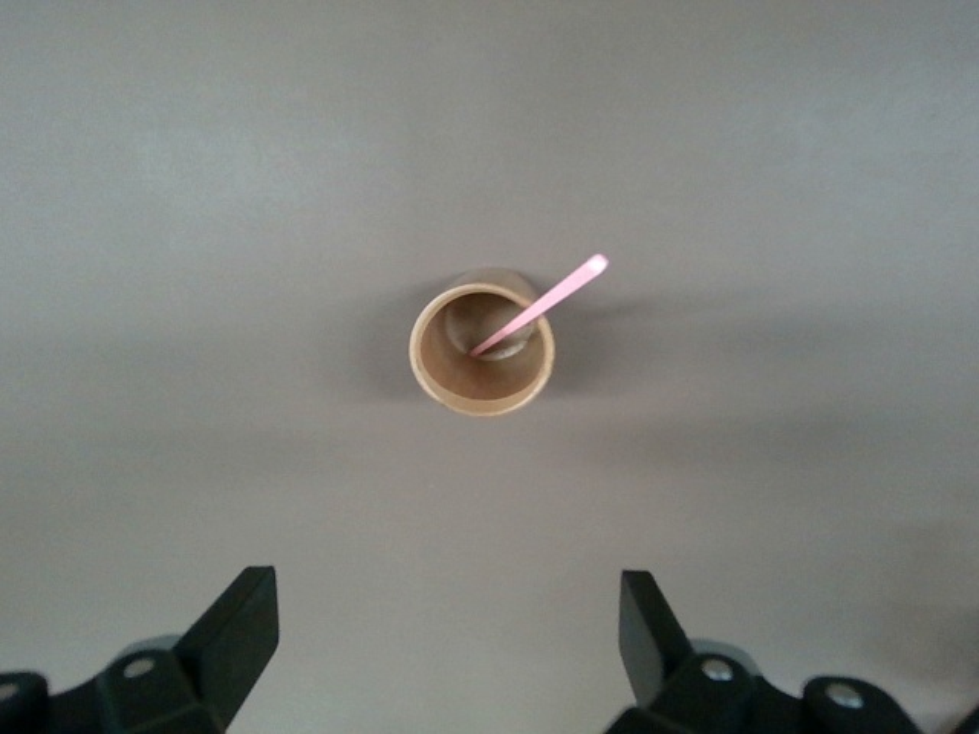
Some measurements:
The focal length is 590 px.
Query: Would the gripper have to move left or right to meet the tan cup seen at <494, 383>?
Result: Right.
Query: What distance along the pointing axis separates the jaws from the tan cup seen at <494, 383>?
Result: 24.8 centimeters.
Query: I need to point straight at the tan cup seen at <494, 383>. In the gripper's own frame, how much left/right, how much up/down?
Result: Right: 1.4 centimeters, up: 2.2 centimeters.
